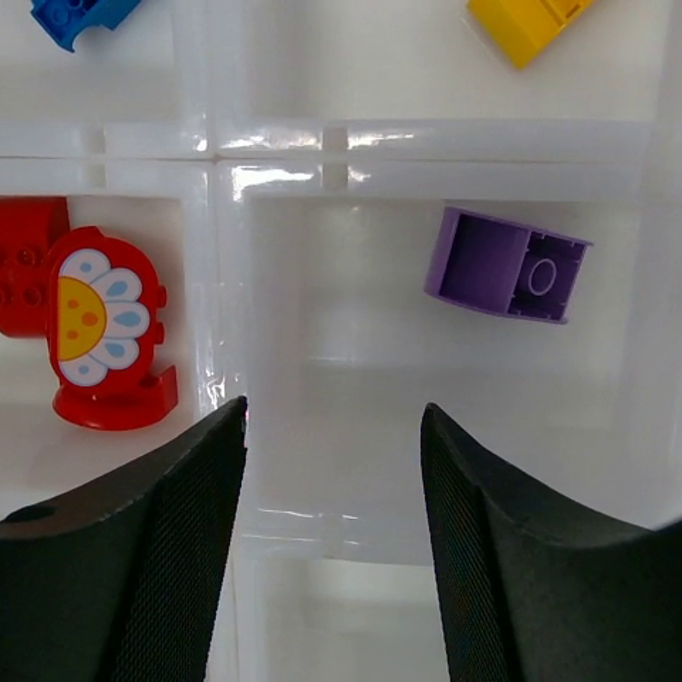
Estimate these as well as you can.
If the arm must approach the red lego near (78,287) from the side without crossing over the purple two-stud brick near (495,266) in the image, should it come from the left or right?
left
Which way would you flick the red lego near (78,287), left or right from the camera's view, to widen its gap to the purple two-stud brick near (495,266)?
left
